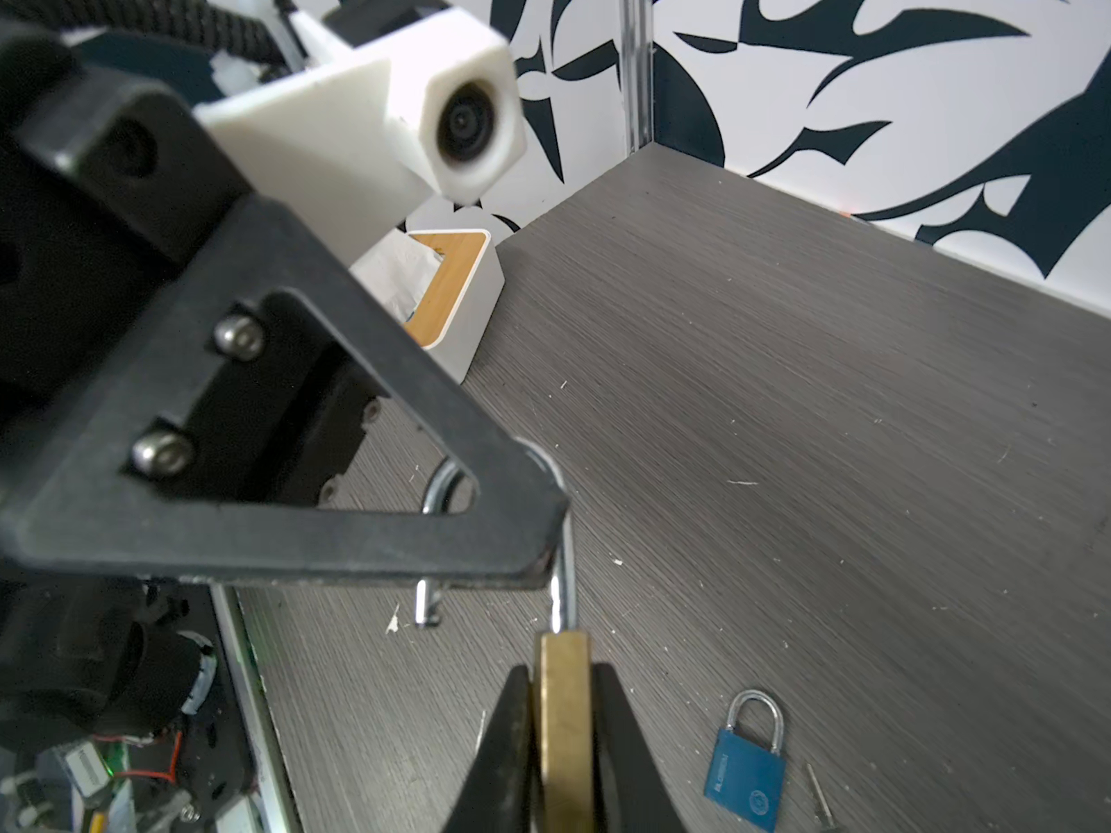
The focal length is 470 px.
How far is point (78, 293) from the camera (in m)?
0.074
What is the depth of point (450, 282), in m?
0.492
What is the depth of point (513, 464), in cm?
8.0
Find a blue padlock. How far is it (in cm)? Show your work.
Position in the image: (743, 785)
Edge pixels: (714, 751), (785, 764)
Span in the image = √((785 - 714)² + (764 - 751)²) = 72 px
Physical span ≈ 3.9 cm
Distance = focal length · physical span / span in the image = 470 · 3.9 / 72 = 25.5 cm
